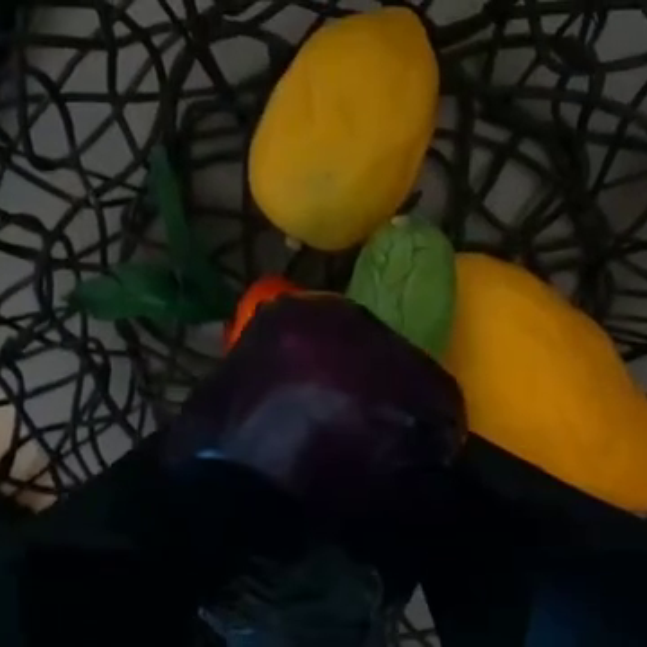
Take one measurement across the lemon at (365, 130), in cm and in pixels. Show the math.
Real size ≈ 5.1 cm
Edge pixels: (271, 93), (425, 154)
Size in the image = √((425 − 271)² + (154 − 93)²) = 166 px
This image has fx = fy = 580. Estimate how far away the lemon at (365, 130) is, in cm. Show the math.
Depth = focal length × real size / size in the image = 580 × 5.1 / 166 = 17.8 cm
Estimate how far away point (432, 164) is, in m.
0.23
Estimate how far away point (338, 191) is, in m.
0.18
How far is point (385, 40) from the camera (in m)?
0.17
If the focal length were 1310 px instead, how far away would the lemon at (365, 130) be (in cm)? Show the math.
Depth = focal length × real size / size in the image = 1310 × 5.1 / 166 = 40.2 cm
